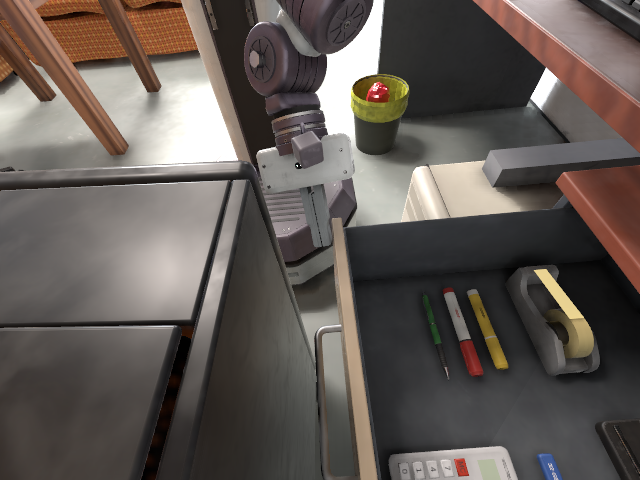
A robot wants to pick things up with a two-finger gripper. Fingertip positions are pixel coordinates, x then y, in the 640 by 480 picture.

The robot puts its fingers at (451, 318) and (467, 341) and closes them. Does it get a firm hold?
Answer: No

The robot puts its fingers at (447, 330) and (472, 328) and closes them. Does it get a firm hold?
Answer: Yes

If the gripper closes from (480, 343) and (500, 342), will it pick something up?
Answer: Yes

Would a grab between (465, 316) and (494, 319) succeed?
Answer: Yes

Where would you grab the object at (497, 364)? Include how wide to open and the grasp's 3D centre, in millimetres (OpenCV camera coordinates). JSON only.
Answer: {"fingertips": [[472, 328], [495, 326]], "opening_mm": 36, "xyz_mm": [257, 137, 469]}

